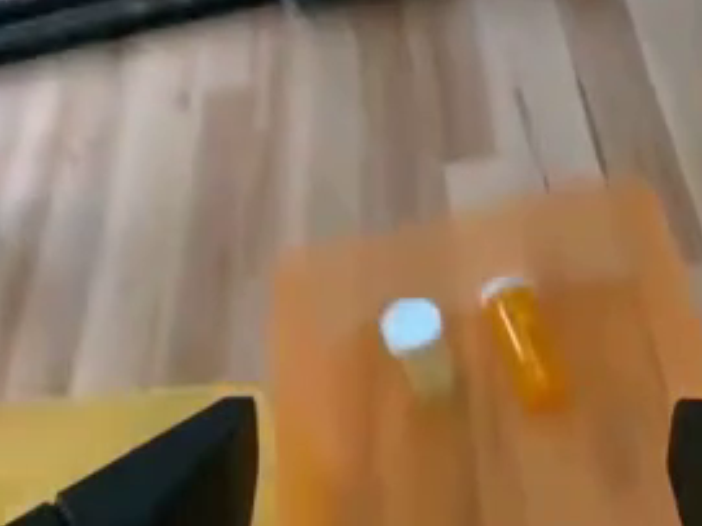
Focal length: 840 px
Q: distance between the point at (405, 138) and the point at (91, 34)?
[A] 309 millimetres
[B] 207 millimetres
A

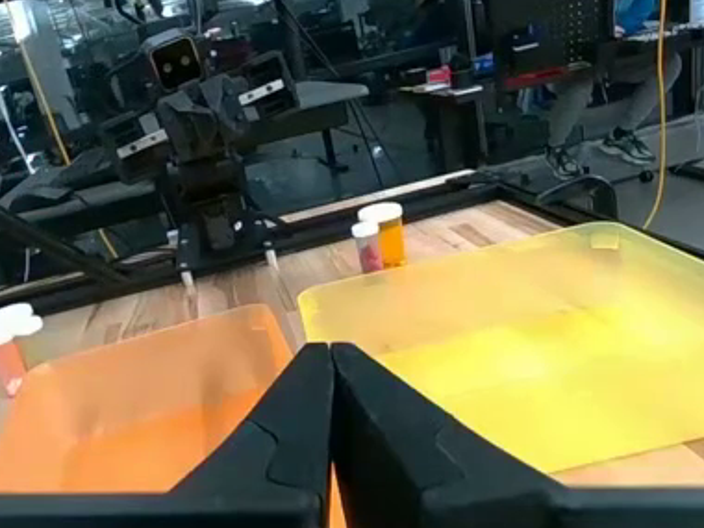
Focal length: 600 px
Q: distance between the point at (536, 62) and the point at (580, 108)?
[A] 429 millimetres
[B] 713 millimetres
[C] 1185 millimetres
B

